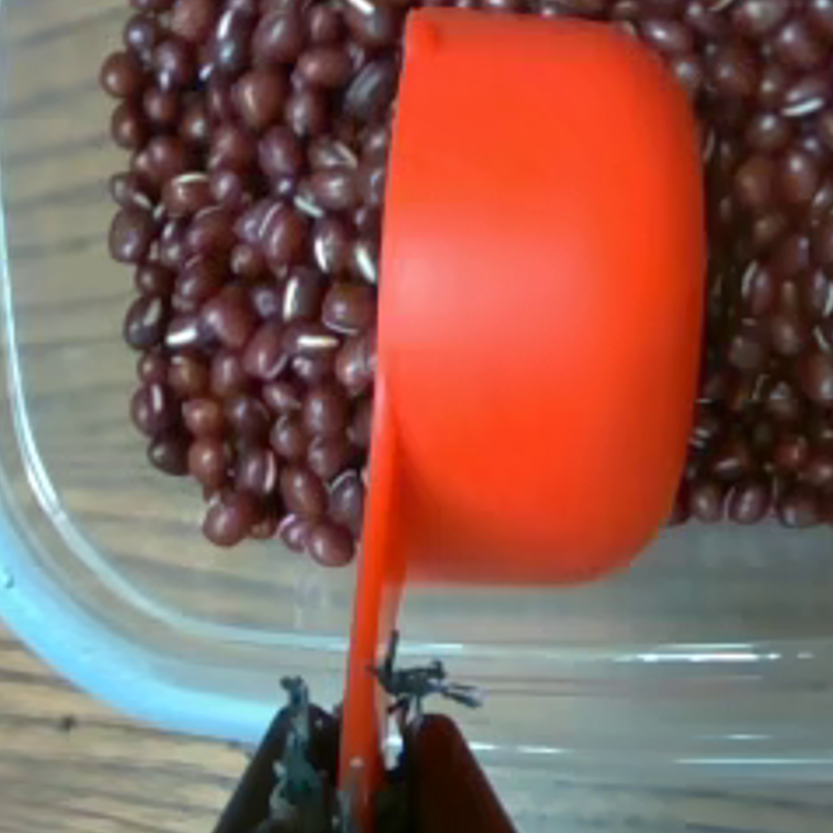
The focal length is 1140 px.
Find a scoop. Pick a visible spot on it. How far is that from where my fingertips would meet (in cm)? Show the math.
Where the fingertips would meet: pixel (393, 768), depth ≈ 9.5 cm
Scoop: pixel (540, 201), depth ≈ 9.9 cm
Ahead = object depth − fingertip depth = 9.9 − 9.5 = 0.4 cm
Right of the fingertips ≈ 1.3 cm
Down from the fingertips ≈ -4.8 cm
Straight-line distance = √(ahead² + right² + down²) = √(0.4² + 1.3² + (-4.8)²) = 5.0 cm
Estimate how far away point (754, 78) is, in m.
0.13
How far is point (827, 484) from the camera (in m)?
0.14
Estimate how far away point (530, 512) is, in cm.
10.3
